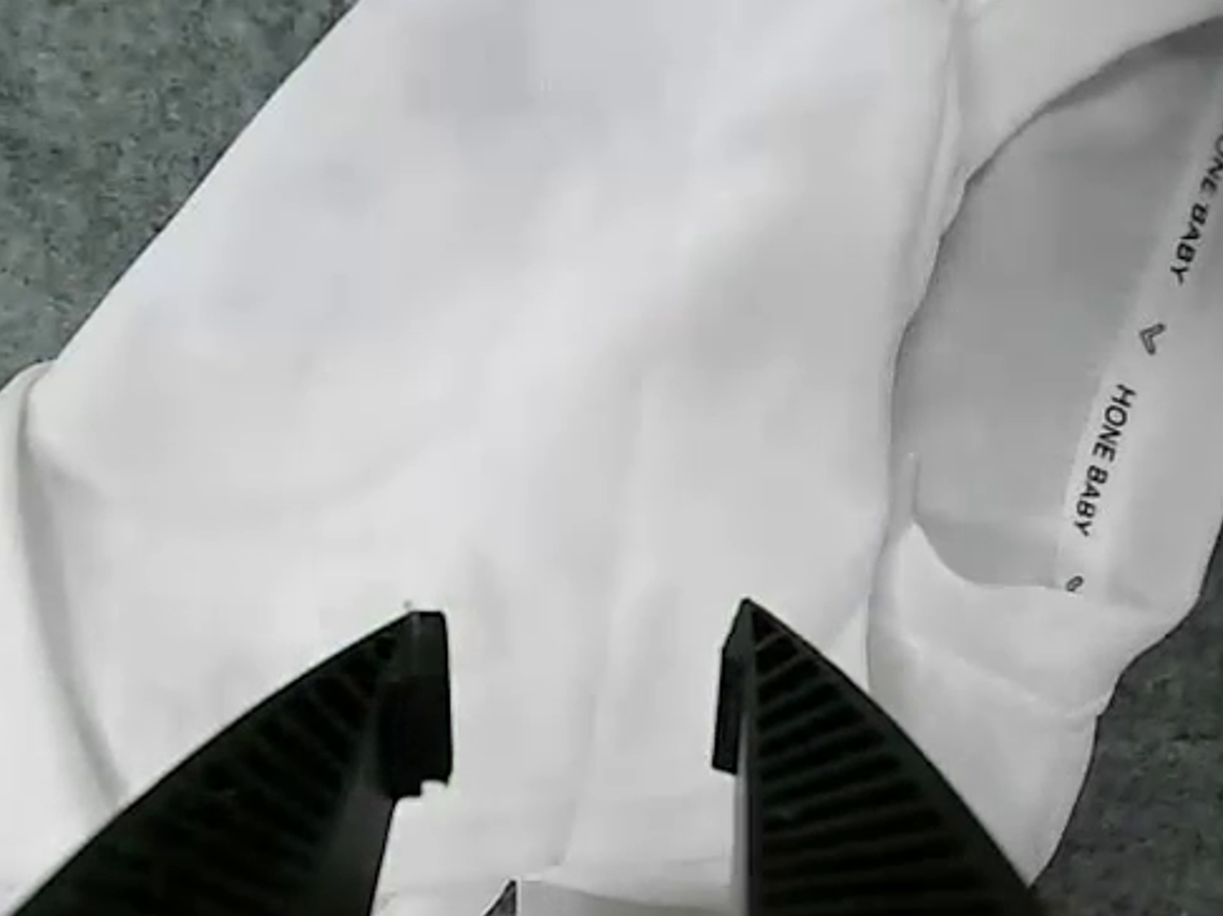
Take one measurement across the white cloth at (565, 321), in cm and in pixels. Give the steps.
True size ≈ 16.4 cm
Edges: (303, 66), (930, 677)
Size in pixels = √((930 - 303)² + (677 - 66)²) = 875 px
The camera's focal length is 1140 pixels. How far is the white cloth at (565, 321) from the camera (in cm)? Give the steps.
Depth = focal length × true size / size in pixels = 1140 × 16.4 / 875 = 21.4 cm
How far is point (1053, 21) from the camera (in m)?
0.189
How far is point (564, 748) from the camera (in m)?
0.223
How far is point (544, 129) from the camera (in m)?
0.199
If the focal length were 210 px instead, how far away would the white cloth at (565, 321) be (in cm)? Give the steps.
Depth = focal length × true size / size in pixels = 210 × 16.4 / 875 = 3.9 cm
